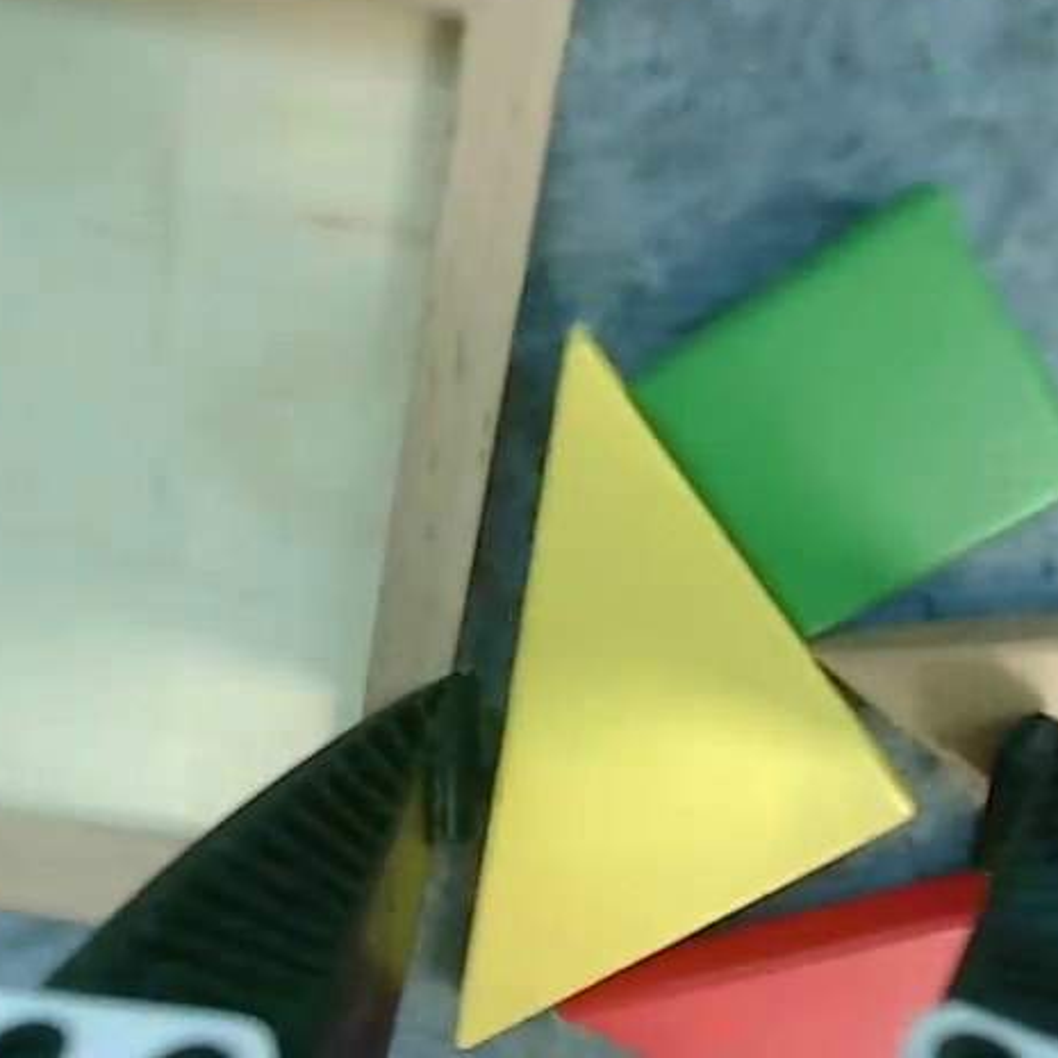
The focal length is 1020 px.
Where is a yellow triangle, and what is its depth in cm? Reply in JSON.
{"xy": [660, 704], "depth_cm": 11.5}
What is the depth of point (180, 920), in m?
0.09
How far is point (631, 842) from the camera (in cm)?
12.0
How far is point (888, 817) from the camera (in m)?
0.12
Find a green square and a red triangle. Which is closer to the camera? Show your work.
Green square: pixel (854, 410), depth ≈ 10.4 cm
Red triangle: pixel (786, 993), depth ≈ 12.8 cm
Comparison: 10.4 < 12.8
Closer to the camera: green square
